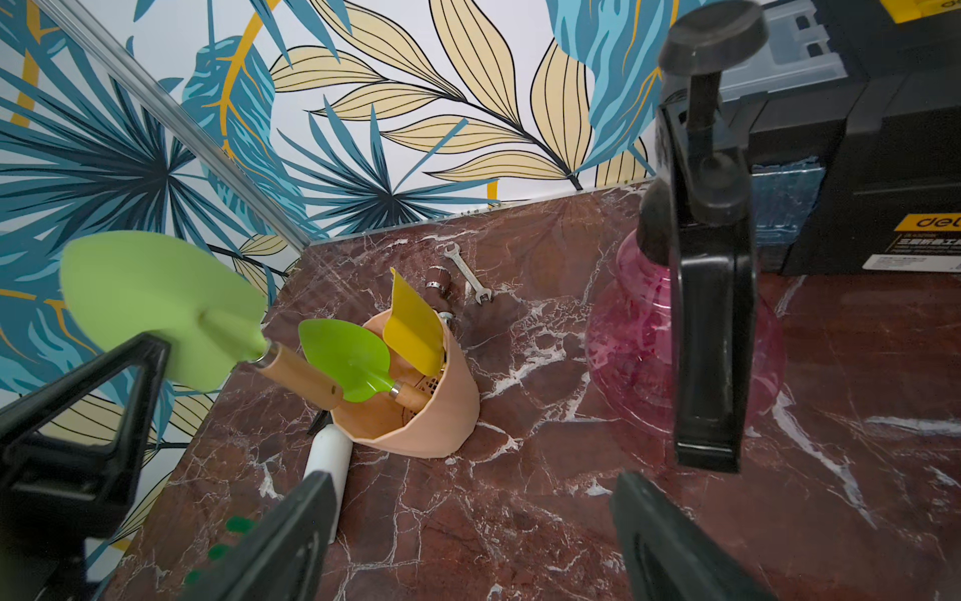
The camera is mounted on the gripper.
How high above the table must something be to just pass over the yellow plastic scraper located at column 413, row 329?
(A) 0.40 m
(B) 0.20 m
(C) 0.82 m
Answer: (B) 0.20 m
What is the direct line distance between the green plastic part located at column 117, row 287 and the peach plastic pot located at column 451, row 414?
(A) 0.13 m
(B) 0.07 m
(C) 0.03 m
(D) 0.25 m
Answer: (D) 0.25 m
